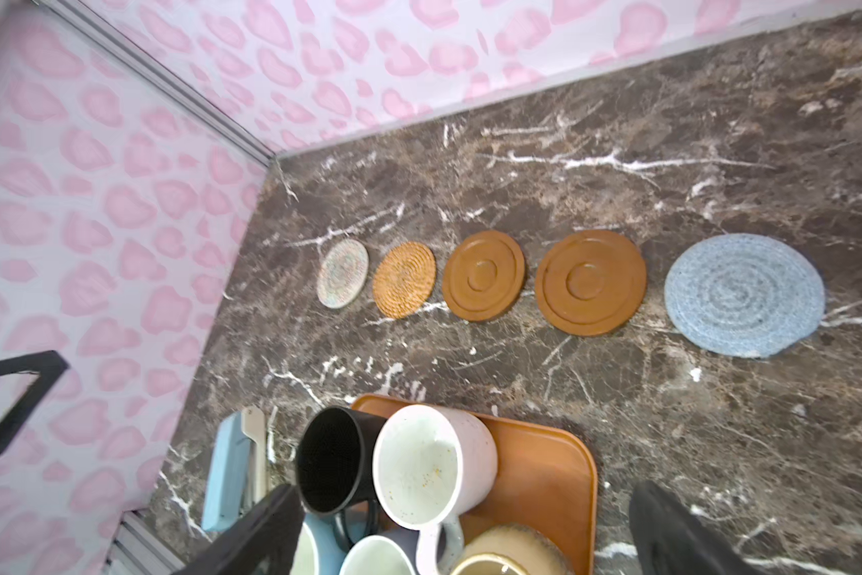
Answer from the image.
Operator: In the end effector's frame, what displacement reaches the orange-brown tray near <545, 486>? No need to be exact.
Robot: Right 0.08 metres, then down 0.20 metres, then forward 0.15 metres.
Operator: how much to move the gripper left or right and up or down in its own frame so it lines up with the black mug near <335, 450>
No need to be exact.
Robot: Left 0.14 metres, then down 0.21 metres.
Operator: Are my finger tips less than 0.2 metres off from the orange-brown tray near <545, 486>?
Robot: No.
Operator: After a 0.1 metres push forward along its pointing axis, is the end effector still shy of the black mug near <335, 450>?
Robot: Yes.
